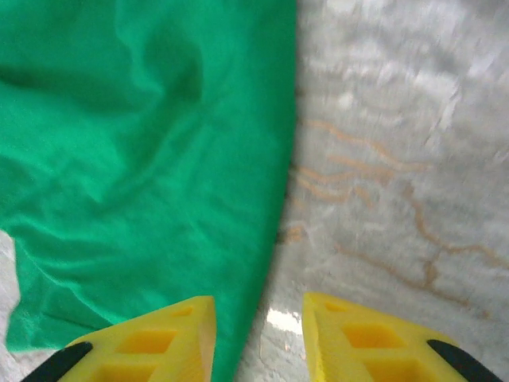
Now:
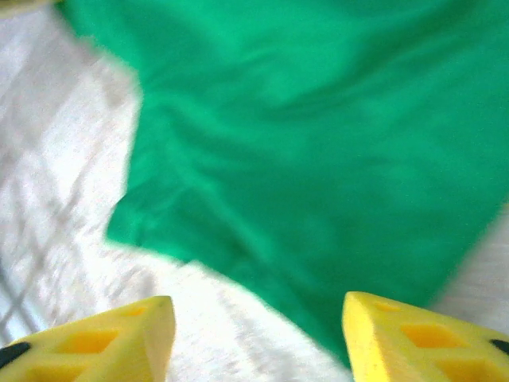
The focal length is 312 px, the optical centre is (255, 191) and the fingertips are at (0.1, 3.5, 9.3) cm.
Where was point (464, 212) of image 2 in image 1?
[243, 262]
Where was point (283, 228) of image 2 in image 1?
[133, 306]
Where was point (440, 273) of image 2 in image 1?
[236, 324]
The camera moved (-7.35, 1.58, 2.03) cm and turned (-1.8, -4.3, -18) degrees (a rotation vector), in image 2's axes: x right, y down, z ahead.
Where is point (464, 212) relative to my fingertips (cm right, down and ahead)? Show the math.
In image 1: (243, 262)
Lens distortion: small
Without the rotation = (243, 262) rotated by (1.8, 4.3, 18) degrees = (246, 248)
Disparity in x = 246 - 464 = -218 px
Pixels from centre = 246 - 255 = -9 px
Depth = (focal length * move right - pixels from centre * move ahead) / disparity = (312 * (-7.35) - (-9) * 2.03) / (-218) = (-2293.2 - (-18.27)) / (-218) = -2274.93 / (-218) = 10.4 cm
Right of the camera = (x - centre x) * depth / focal length = (464 - 255) * 10.4 / 312 = 7.0 cm
Down from the camera = (y - centre y) * depth / focal length = (212 - 191) * 10.4 / 312 = 0.7 cm
Offset = (right, down, depth) - fingertips = (7.0, 0.7, 10.4) - (0.1, 3.5, 9.3) = (6.9, -2.8, 1.1) cm
Is that point where the fingertips would close? no
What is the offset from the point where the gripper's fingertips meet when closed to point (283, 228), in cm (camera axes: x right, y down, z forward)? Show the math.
In image 1: (133, 306)
Lens distortion: small
Without the rotation = (133, 306) rotated by (1.8, 4.3, 18) degrees = (133, 254)
Disparity in x = 133 - 283 = -150 px
Pixels from centre = 133 - 255 = -122 px
Depth = (focal length * move right - pixels from centre * move ahead) / disparity = (312 * (-7.35) - (-122) * 2.03) / (-150) = (-2293.2 - (-247.66)) / (-150) = -2045.54 / (-150) = 13.6 cm
Right of the camera = (x - centre x) * depth / focal length = (283 - 255) * 13.6 / 312 = 1.2 cm
Down from the camera = (y - centre y) * depth / focal length = (228 - 191) * 13.6 / 312 = 1.6 cm
Offset = (right, down, depth) - fingertips = (1.2, 1.6, 13.6) - (0.1, 3.5, 9.3) = (1.1, -1.9, 4.3) cm
Is that point where the fingertips would close? no
